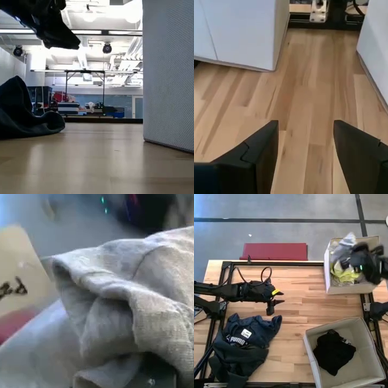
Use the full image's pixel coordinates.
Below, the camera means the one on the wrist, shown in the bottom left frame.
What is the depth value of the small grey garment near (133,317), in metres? 0.091 m
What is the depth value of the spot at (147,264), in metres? 0.111 m
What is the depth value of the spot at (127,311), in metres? 0.097 m
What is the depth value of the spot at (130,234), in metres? 2.980 m
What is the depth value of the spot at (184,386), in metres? 0.076 m
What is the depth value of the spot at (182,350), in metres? 0.080 m
